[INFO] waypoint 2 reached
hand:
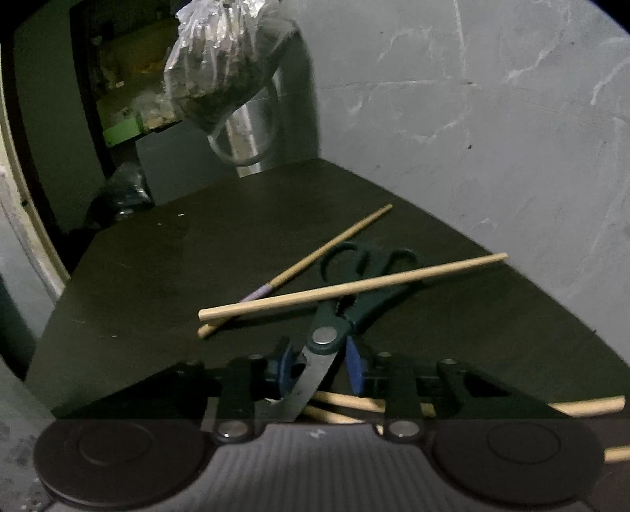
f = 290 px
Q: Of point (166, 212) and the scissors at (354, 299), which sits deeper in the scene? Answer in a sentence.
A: The more distant is point (166, 212).
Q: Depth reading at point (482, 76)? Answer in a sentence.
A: I'd say 161 millimeters.
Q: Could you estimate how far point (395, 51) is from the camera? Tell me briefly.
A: Approximately 233 millimeters.
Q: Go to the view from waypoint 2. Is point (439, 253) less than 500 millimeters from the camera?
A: Yep.
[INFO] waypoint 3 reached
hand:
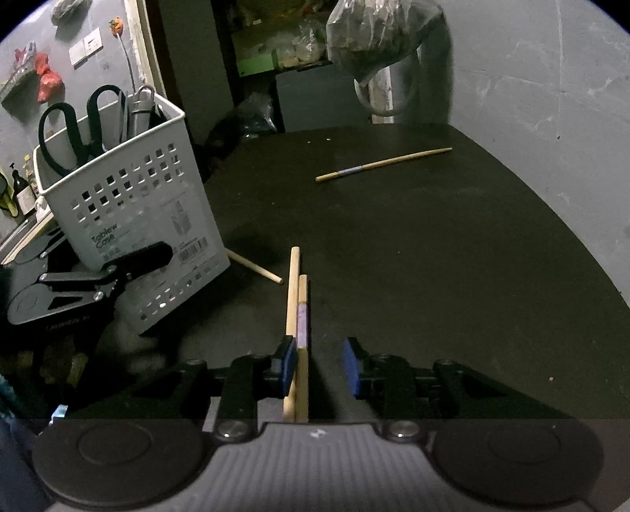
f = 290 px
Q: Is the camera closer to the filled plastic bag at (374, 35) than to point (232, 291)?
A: Nope.
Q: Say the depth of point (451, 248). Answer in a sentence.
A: It's 242 millimeters away.
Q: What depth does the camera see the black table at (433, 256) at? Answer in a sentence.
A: It's 239 millimeters away.
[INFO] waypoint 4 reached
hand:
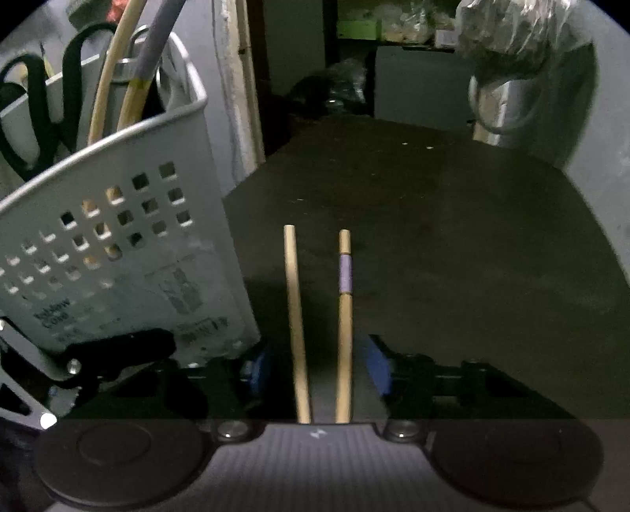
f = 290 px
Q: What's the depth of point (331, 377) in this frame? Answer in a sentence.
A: The depth is 169 millimeters.
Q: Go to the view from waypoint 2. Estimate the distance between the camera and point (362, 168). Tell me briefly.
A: 410 millimeters, roughly.
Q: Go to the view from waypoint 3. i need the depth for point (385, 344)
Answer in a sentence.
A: I'd estimate 185 millimeters.
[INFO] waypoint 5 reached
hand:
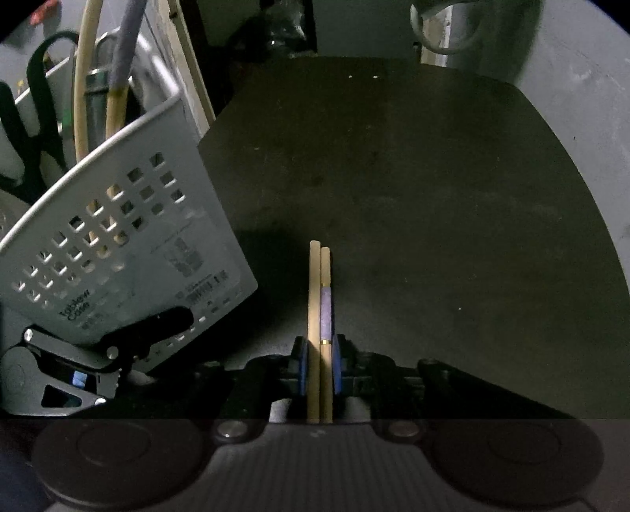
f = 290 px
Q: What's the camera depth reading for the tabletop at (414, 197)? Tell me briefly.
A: Around 250 millimeters.
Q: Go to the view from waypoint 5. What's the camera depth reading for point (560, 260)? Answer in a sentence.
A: It's 204 millimeters away.
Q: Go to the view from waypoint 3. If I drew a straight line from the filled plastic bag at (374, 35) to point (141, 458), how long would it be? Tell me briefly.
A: 631 millimeters or so.
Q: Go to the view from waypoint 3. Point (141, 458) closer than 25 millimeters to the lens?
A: Nope.
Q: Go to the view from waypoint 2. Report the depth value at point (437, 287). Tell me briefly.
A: 206 millimeters or so.
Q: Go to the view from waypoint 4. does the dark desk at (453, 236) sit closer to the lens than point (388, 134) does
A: Yep.
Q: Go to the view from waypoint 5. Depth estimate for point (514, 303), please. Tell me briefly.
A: Around 193 millimeters.
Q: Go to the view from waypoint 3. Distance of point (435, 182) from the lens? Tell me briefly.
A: 335 millimeters, roughly.
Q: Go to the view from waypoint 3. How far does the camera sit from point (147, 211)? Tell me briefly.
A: Looks like 179 millimeters.
